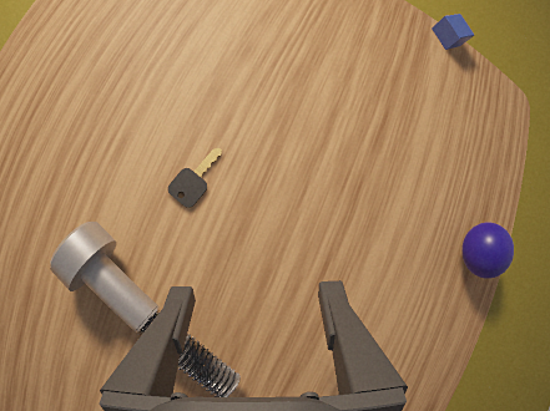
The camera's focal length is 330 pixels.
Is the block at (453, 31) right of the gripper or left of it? right
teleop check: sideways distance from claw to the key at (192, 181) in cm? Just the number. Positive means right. -3.7
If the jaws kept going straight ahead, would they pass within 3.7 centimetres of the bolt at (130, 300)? no
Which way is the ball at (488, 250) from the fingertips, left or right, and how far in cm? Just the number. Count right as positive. 14.8
